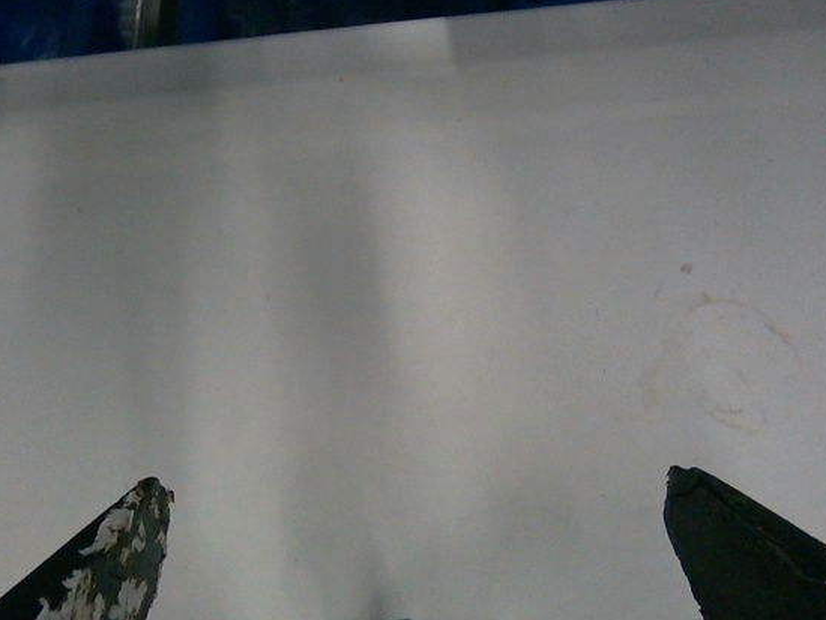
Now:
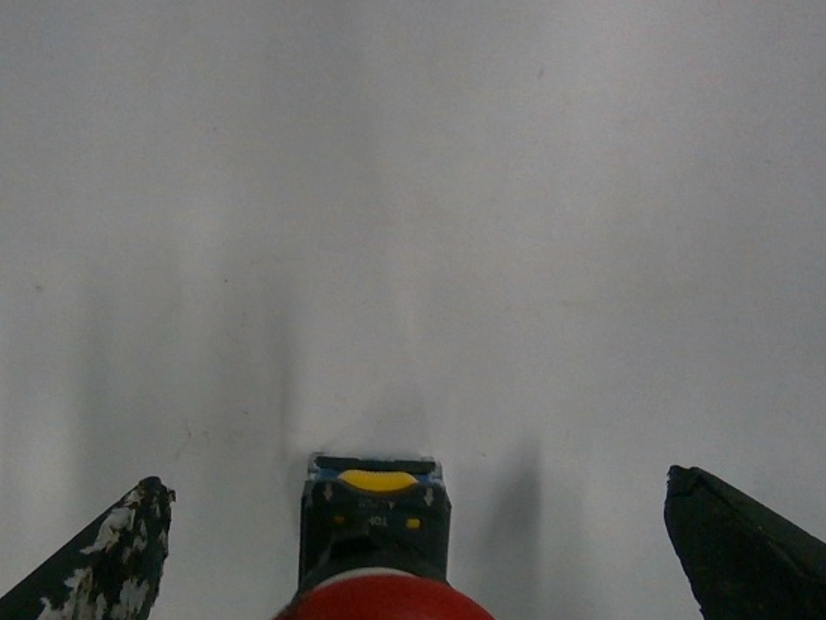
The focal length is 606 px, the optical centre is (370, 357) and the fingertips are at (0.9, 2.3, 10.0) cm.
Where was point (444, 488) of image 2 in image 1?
out of view
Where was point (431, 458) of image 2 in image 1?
[408, 618]
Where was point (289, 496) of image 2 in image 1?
out of view
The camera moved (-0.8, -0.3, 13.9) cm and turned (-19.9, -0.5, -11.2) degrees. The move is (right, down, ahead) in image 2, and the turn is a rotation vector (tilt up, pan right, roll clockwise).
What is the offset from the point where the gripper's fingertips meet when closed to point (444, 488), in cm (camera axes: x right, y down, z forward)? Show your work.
Match in image 1: out of view, so can't triangulate
Depth ≈ 12.0 cm
Right of the camera = (x - centre x) · depth / focal length = (444 - 370) · 12.0 / 606 = 1.5 cm
Down from the camera = (y - centre y) · depth / focal length = (488 - 357) · 12.0 / 606 = 2.6 cm
Offset = (right, down, depth) - fingertips = (1.5, 2.6, 12.0) - (0.9, 2.3, 10.0) = (0.6, 0.3, 2.0) cm
Between the fingers? no
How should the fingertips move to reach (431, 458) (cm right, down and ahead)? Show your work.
Match in image 1: (408, 618)
Lens distortion: too large to triangulate
Depth ≈ 13.8 cm
Right of the camera = (x - centre x) · depth / focal length = (431 - 370) · 13.8 / 606 = 1.4 cm
Down from the camera = (y - centre y) · depth / focal length = (458 - 357) · 13.8 / 606 = 2.3 cm
Offset = (right, down, depth) - fingertips = (1.4, 2.3, 13.8) - (0.9, 2.3, 10.0) = (0.5, 0.0, 3.8) cm
Between the fingers? no
